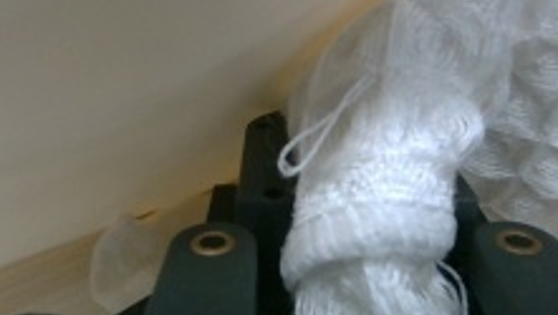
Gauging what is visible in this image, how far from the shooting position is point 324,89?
0.263 ft

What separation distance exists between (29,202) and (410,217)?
0.08 m

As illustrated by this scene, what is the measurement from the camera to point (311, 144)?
0.08 metres

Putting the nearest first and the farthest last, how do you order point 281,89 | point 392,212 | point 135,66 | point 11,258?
point 392,212, point 135,66, point 281,89, point 11,258

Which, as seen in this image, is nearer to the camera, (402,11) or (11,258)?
(402,11)

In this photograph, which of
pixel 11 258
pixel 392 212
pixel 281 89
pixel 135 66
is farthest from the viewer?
pixel 11 258

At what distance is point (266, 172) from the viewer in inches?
3.46

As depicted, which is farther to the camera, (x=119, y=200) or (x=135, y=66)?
(x=119, y=200)

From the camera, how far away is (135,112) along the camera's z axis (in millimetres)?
97

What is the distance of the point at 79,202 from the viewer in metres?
0.12

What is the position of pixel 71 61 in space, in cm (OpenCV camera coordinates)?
(-3.1, -1.5, 8.2)

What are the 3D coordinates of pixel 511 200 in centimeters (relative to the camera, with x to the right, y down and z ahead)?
(4.5, 0.8, 10.5)

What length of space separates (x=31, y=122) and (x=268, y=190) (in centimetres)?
4.0

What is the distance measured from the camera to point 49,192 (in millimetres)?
108

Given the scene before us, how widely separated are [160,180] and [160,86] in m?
0.04

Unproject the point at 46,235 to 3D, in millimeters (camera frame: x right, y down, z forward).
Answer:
(-54, 18, 129)

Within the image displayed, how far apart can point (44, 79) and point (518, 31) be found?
72 mm

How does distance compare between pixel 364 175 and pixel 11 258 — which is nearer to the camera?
pixel 364 175

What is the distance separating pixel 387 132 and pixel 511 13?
29 mm

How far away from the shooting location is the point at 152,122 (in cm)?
10.2

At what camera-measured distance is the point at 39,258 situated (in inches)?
5.39

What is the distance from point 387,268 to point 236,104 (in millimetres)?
54

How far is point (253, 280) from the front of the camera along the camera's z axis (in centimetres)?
6.7
